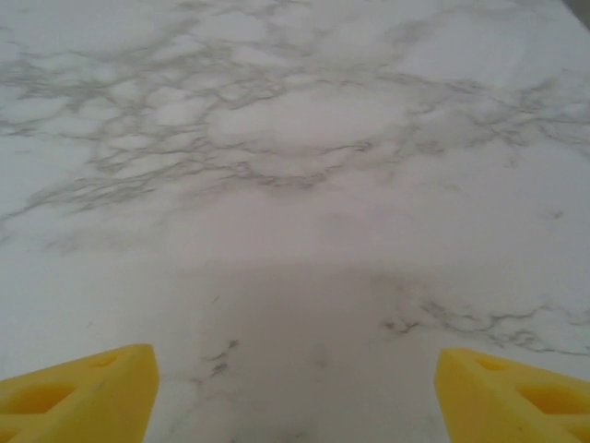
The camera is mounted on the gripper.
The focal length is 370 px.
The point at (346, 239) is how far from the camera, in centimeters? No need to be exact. 18
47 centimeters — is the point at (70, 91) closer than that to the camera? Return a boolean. true
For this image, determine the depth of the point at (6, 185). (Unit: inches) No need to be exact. 8
